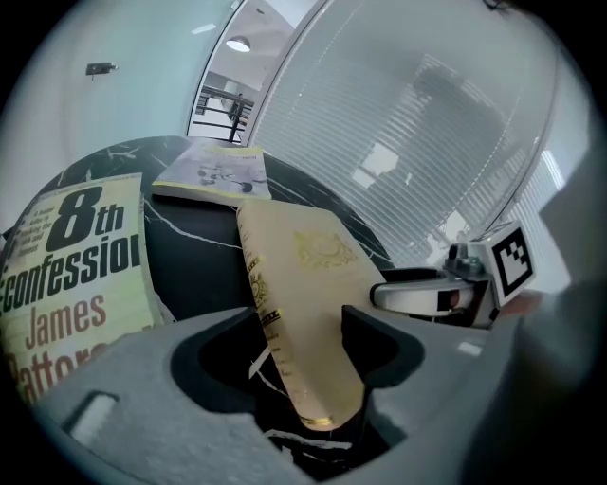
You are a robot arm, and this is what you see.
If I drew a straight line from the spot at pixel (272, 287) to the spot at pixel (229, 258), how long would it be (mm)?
Around 83 mm.
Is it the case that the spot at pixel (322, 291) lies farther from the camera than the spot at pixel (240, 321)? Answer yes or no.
yes
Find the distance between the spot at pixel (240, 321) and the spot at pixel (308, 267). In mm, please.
roughly 66 mm
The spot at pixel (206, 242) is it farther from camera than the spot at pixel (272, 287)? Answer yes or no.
yes
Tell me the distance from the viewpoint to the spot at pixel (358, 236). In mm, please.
Estimated at 353 mm.
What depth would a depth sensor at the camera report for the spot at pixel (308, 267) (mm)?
115 mm or so.
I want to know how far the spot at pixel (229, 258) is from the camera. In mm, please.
That's 151 mm.
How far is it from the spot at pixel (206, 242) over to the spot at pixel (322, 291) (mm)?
Roughly 139 mm in a straight line.
